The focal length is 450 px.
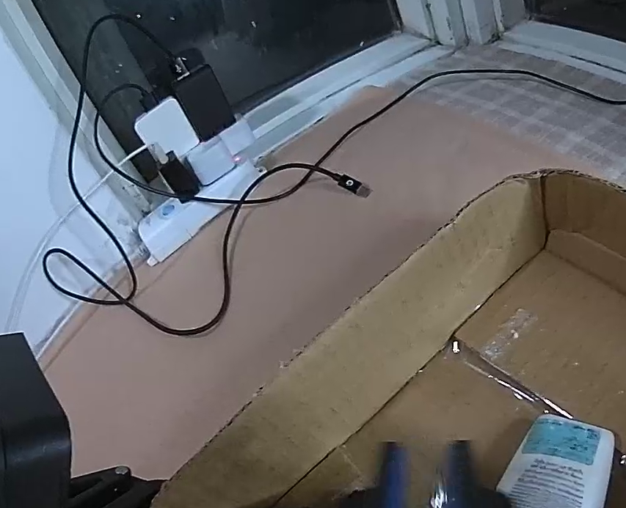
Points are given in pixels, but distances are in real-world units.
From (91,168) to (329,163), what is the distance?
0.221 meters

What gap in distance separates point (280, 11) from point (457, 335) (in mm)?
411

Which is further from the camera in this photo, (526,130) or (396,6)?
(396,6)

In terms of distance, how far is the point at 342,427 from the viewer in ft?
0.667

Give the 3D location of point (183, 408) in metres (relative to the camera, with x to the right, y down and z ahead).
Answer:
(-0.088, 0.095, 0.274)

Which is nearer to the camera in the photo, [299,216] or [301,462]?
[301,462]

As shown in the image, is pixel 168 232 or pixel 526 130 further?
pixel 168 232

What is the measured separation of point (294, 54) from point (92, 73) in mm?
226

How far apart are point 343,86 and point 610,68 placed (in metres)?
0.284

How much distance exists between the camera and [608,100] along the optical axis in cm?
32.5

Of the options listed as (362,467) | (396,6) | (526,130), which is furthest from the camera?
(396,6)

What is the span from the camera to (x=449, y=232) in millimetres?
198

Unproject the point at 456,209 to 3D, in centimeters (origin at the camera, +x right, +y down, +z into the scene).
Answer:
(9.5, -3.2, 29.4)

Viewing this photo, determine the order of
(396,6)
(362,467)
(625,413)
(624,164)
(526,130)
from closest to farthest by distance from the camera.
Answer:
(625,413) < (362,467) < (624,164) < (526,130) < (396,6)

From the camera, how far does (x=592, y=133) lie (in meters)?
0.304

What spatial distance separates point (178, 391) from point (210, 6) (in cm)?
37.3

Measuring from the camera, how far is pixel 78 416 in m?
0.318

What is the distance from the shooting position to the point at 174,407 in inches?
10.93

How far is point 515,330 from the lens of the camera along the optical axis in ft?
0.674

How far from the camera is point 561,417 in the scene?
0.522 feet

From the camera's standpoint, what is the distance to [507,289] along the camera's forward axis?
22.5 centimetres

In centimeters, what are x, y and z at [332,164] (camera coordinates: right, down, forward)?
(1.4, -7.9, 39.5)

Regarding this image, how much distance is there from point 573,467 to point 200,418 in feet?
0.697
